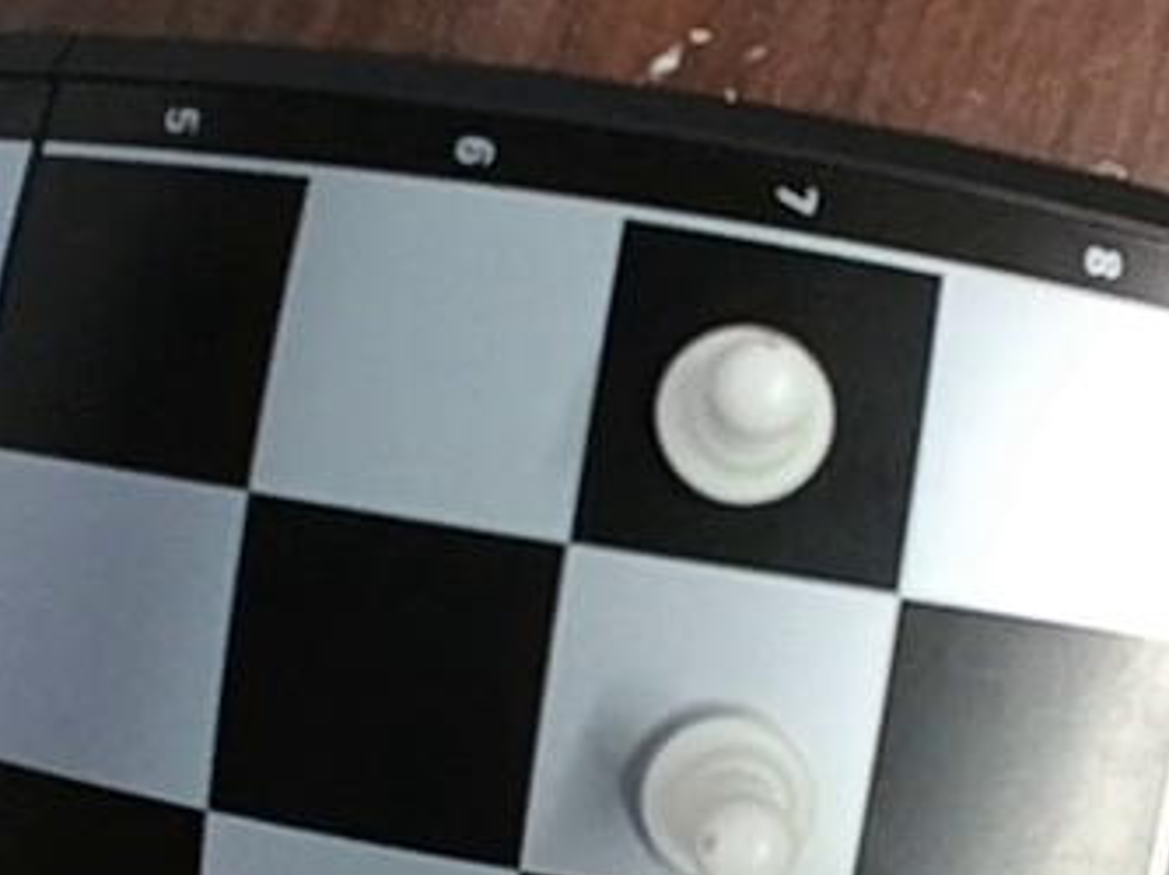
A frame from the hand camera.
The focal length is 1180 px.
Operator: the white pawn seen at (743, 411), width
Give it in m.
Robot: I'd put it at 0.016 m.
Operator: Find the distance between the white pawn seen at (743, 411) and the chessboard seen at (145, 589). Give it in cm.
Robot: It's about 6.0 cm.
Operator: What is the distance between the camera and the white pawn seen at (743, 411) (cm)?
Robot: About 10.5 cm.
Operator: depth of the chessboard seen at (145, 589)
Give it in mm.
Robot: It's roughly 106 mm from the lens.
